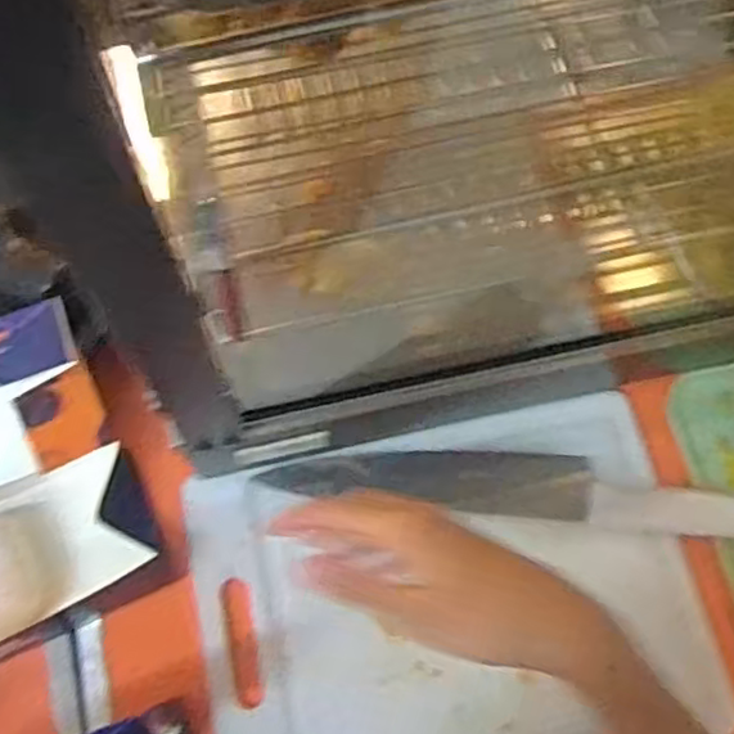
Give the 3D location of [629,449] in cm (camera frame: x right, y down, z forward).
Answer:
(19.6, 6.1, 63.9)

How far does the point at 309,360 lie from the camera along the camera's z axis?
52.9 cm

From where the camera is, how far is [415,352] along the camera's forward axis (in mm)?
572

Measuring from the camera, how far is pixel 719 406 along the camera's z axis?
67.6 centimetres

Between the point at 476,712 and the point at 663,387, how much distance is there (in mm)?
280

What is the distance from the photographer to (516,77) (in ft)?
1.967

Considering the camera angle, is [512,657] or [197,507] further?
[197,507]

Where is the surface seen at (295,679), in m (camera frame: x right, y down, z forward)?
(-0.049, 0.210, 0.571)

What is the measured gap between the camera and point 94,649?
0.581 meters

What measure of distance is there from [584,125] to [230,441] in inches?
12.75

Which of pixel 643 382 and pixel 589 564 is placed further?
pixel 643 382

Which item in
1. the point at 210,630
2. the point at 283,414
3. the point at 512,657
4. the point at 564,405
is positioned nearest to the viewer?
the point at 512,657

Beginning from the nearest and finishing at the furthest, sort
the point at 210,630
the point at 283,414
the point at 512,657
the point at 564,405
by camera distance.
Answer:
the point at 512,657, the point at 283,414, the point at 210,630, the point at 564,405

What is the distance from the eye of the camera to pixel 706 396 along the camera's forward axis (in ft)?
2.212

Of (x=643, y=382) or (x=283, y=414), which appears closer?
(x=283, y=414)

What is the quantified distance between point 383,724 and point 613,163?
413mm

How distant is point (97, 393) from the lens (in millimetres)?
568

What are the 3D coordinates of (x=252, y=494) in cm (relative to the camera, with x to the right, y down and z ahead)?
(-8.5, 9.3, 61.5)

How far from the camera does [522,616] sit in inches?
15.42

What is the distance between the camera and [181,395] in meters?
0.504

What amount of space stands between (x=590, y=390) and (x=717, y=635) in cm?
19.5

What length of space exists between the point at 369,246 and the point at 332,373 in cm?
8.6

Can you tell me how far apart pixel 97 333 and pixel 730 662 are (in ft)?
1.653
